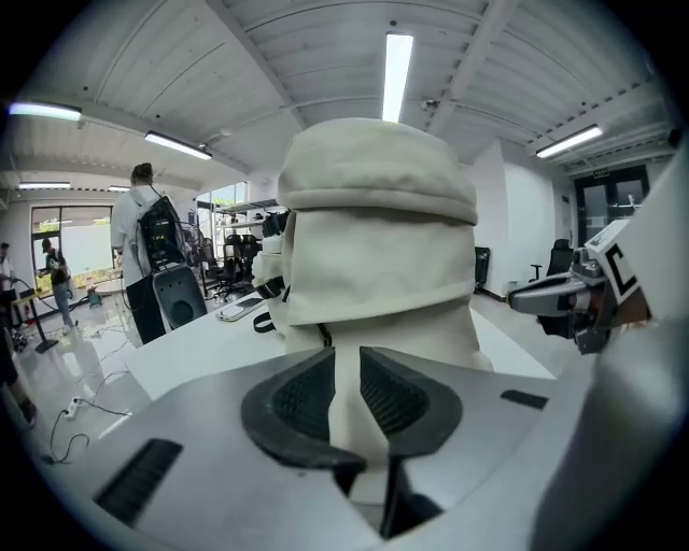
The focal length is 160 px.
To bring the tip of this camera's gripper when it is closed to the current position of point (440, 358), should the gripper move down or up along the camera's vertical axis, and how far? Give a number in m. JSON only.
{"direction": "down", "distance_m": 0.059}

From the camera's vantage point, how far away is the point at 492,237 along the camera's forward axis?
243.4 cm

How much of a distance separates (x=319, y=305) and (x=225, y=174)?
15.566 feet

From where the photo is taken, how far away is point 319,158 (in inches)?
6.22

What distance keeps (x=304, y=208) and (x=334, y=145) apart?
8.1 centimetres

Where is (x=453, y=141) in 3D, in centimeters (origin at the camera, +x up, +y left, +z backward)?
(244.5, -204.8, -222.5)

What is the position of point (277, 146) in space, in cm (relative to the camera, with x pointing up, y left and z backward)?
(242.1, 132.0, -257.3)

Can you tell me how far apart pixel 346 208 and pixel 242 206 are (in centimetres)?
398.6

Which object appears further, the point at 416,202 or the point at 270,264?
the point at 270,264

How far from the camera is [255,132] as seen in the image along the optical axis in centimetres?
202.8

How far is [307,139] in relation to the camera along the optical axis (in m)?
0.160

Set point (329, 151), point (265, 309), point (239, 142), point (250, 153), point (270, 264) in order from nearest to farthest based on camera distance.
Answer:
point (329, 151) → point (270, 264) → point (265, 309) → point (239, 142) → point (250, 153)

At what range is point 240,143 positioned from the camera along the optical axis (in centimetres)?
222.5

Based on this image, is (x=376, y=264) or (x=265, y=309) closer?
(x=376, y=264)

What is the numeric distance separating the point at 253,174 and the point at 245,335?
4.314 m

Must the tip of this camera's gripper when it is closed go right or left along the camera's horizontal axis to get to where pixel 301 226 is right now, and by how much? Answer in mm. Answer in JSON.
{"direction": "left", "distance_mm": 56}

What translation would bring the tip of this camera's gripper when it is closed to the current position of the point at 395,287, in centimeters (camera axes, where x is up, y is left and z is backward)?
(3.4, -4.9, -6.7)

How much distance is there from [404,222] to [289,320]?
0.583ft

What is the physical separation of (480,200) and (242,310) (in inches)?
163.40

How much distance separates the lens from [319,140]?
15.9cm

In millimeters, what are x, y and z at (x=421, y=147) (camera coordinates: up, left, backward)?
(157, -97, -166)

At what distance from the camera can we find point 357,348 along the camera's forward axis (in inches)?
7.12

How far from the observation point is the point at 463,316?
0.197m

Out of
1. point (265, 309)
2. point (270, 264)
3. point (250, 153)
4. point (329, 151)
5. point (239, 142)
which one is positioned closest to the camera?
point (329, 151)

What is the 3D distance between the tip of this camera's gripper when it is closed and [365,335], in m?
0.082

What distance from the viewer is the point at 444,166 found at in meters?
0.169
